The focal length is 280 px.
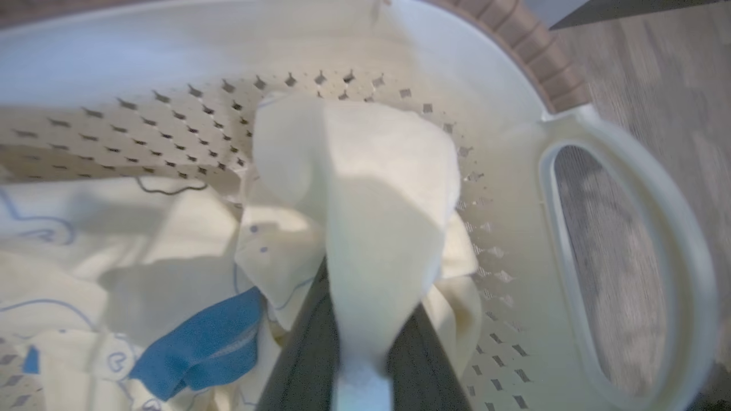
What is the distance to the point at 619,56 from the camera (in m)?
0.366

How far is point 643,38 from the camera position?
39.1 cm

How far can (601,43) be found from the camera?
14.00 inches

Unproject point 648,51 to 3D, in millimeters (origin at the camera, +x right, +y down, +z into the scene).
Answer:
(429, -223, 391)

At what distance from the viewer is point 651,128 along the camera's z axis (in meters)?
0.376

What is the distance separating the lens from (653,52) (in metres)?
0.395

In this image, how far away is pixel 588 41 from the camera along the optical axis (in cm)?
34.7

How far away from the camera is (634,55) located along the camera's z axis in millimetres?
379

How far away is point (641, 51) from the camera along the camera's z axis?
38.5 cm

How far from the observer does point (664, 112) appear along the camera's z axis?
391mm
